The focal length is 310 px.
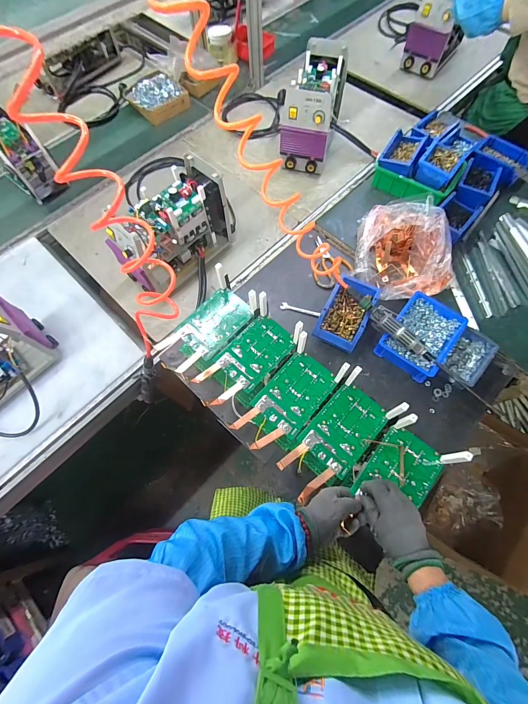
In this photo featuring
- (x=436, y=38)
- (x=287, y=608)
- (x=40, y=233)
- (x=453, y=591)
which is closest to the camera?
(x=287, y=608)

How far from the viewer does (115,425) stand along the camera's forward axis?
1.435 meters

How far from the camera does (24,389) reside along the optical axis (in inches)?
31.06

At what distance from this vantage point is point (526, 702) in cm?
31.9

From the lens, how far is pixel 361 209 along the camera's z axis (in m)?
0.975

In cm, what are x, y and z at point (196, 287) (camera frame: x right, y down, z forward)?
(-20.0, -19.1, 91.1)

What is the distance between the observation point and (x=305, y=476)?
0.704 meters

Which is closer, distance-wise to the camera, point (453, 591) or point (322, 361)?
point (453, 591)

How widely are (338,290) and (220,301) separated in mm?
316

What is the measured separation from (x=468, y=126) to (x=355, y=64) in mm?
646

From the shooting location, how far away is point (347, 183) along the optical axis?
3.386ft

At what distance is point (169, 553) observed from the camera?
357mm

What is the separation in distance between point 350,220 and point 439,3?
886 millimetres

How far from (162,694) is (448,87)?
6.314ft

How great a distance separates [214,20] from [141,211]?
52.80 inches

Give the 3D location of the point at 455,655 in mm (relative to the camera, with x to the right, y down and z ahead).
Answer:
(223, 353, 362)

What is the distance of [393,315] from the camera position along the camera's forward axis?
757mm

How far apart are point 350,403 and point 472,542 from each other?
975 mm

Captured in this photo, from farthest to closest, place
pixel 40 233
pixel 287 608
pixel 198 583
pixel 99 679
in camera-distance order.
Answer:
pixel 40 233 → pixel 198 583 → pixel 287 608 → pixel 99 679

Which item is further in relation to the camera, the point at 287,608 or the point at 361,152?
the point at 361,152

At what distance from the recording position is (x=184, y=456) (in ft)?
4.532

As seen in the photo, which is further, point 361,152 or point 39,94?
point 39,94

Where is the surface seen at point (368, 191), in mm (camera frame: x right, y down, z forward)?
(343, -524, 1004)
